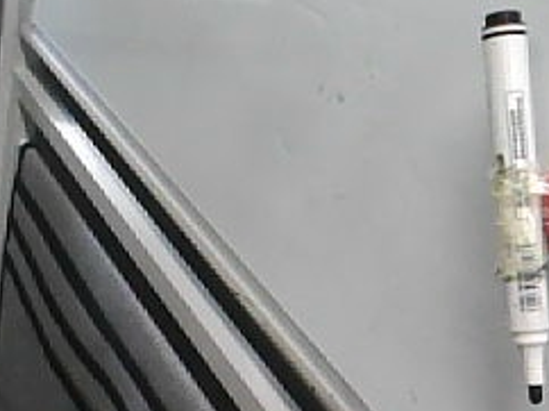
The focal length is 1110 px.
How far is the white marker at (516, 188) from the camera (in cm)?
39.3
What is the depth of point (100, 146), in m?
0.831
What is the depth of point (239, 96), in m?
0.613
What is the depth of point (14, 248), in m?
1.010
